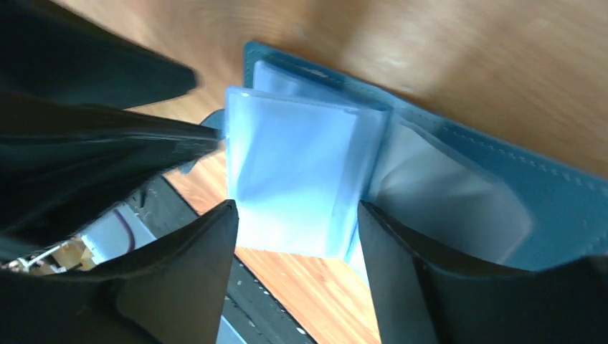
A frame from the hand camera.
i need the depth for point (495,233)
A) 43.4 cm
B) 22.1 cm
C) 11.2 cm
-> C
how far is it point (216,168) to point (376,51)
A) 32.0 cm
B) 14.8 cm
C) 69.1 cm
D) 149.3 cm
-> B
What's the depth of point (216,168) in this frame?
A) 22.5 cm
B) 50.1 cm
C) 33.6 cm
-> A
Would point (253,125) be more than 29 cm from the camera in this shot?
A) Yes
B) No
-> B
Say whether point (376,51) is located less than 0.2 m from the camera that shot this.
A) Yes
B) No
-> A
